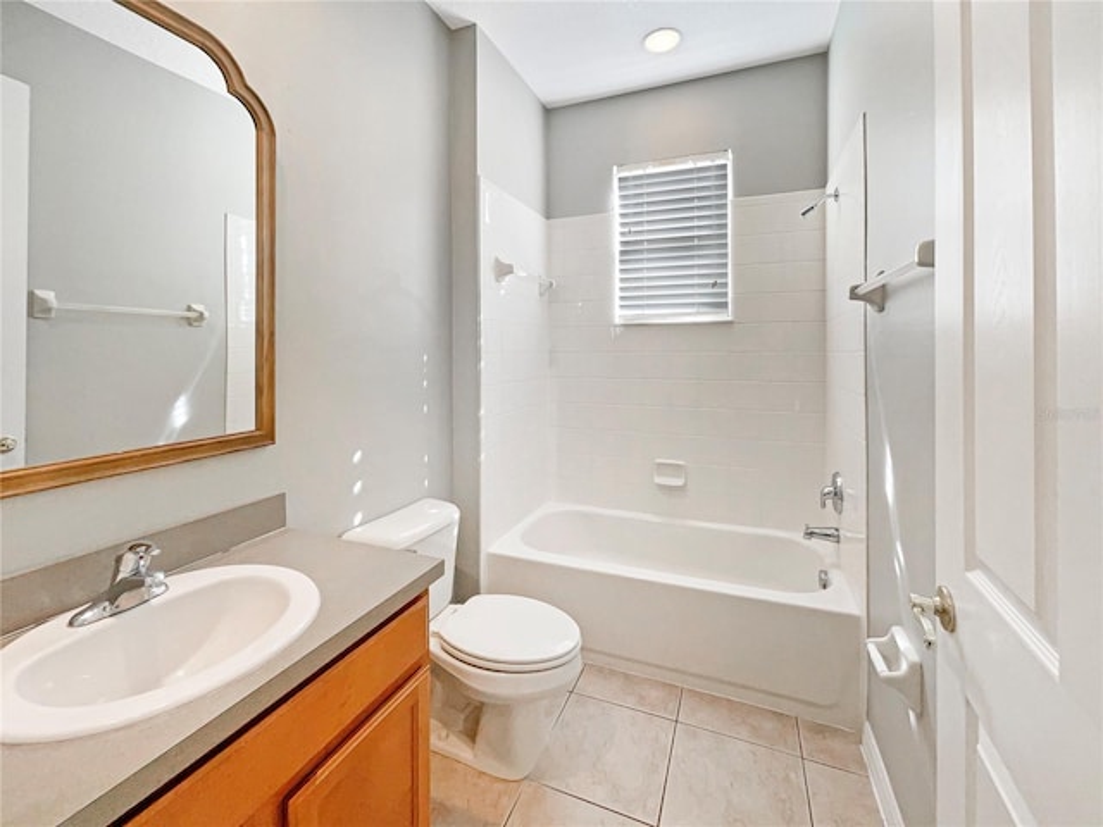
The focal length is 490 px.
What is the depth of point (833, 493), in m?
1.997
